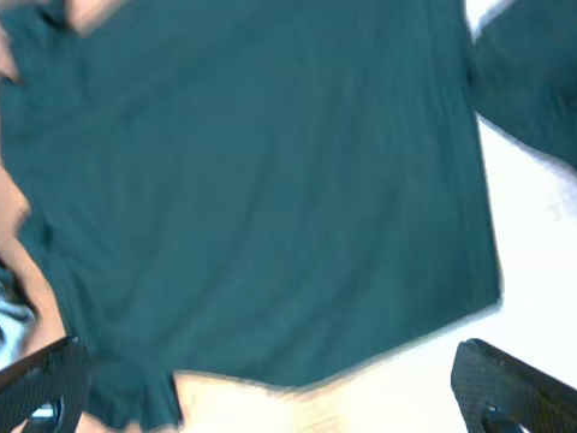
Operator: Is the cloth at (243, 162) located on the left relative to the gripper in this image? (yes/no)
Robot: yes
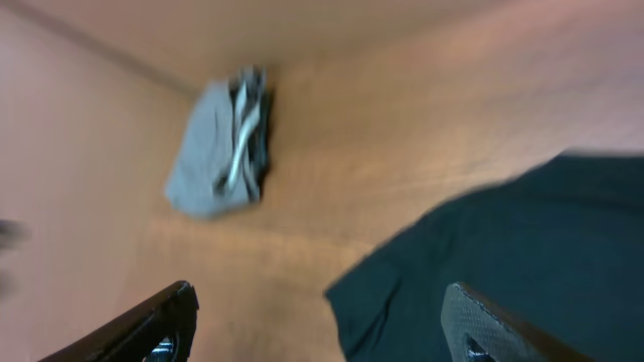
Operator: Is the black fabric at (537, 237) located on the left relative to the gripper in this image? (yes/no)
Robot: no
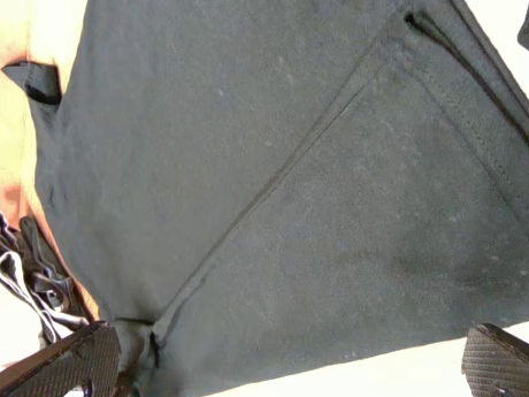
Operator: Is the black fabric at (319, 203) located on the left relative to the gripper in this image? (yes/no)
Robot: no
